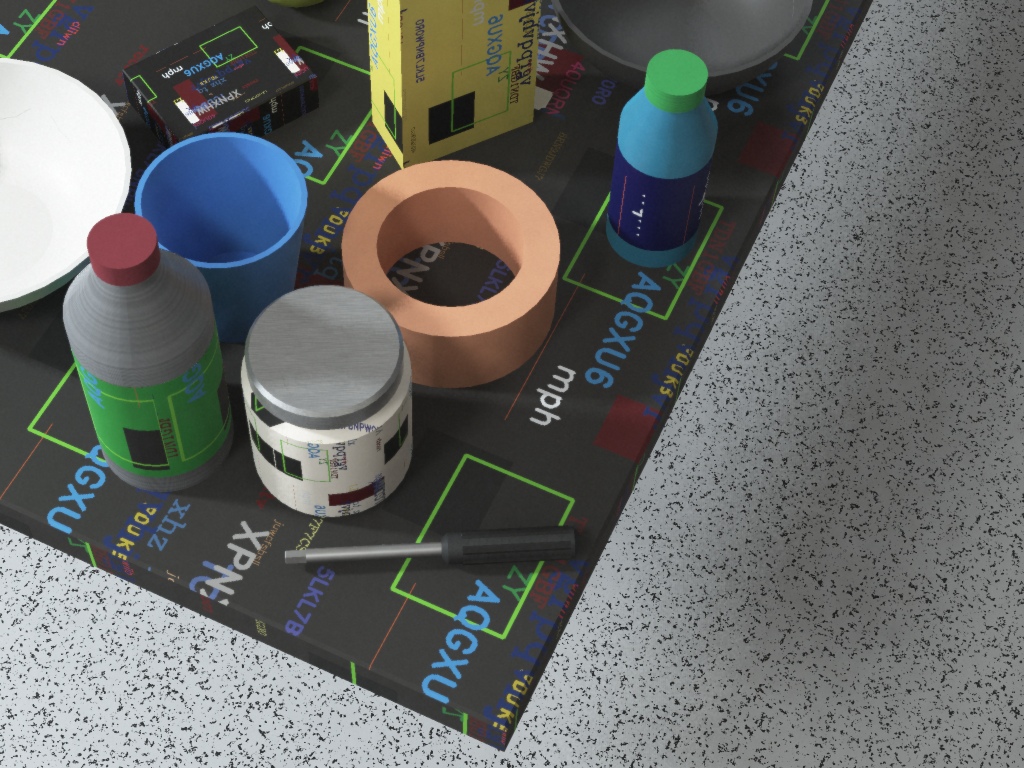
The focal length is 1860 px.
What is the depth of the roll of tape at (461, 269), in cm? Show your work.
Actual size ≈ 12.0 cm
Endpoints: (394, 173), (526, 360)
Apparent size = sqrt((526 - 394)^2 + (360 - 173)^2) = 229 px
Depth = focal length * actual size / apparent size = 1860 * 12.0 / 229 = 97.5 cm
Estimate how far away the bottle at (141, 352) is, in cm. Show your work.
Actual size ≈ 6.5 cm
Endpoints: (77, 369), (217, 334)
Apparent size = sqrt((217 - 77)^2 + (369 - 334)^2) = 144 px
Depth = focal length * actual size / apparent size = 1860 * 6.5 / 144 = 84.0 cm
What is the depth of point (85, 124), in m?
1.001
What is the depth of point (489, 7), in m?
0.959
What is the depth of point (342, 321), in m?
0.865
